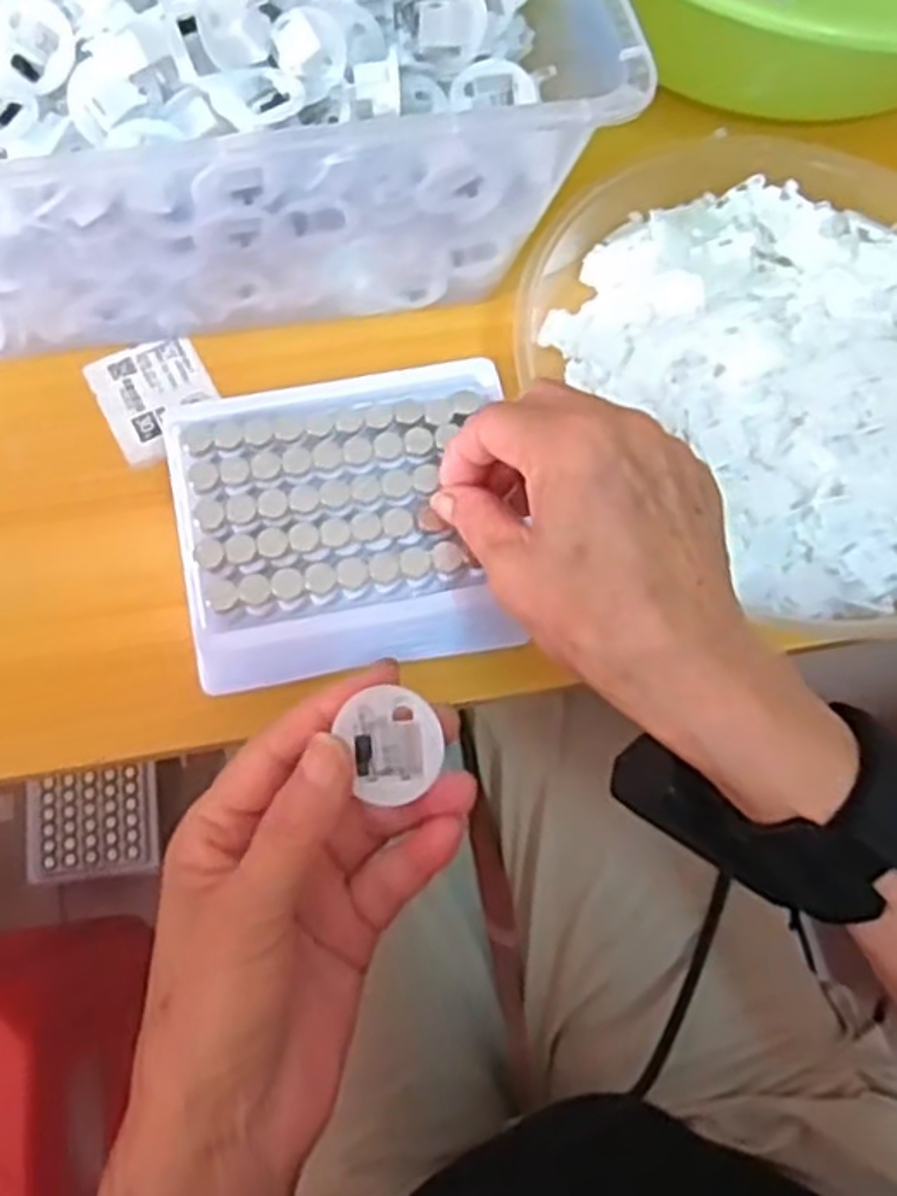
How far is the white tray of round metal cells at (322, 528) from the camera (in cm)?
37.6
